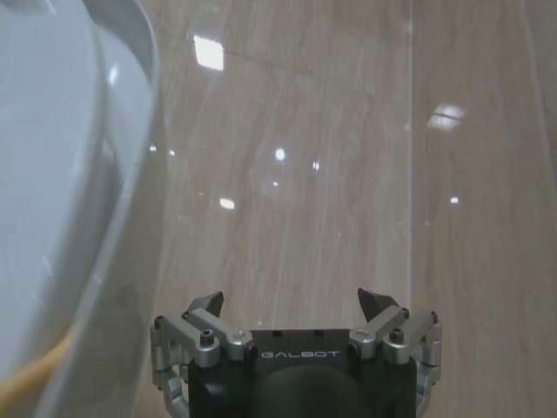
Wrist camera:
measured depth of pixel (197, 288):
522 mm
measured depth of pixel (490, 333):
341 mm
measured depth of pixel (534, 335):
287 mm
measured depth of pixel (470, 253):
396 mm
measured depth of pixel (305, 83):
673 mm
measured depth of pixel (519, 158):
339 mm
